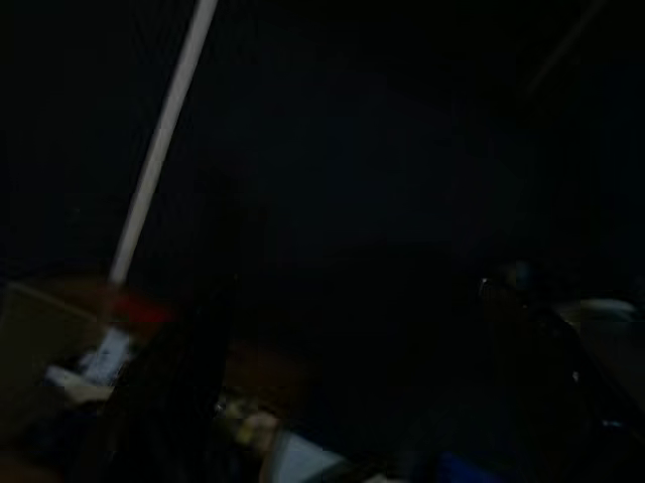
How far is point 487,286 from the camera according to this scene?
0.334ft

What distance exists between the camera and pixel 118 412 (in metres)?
0.063

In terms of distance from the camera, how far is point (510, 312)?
9.2 cm

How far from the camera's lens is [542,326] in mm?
81

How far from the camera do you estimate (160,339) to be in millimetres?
76
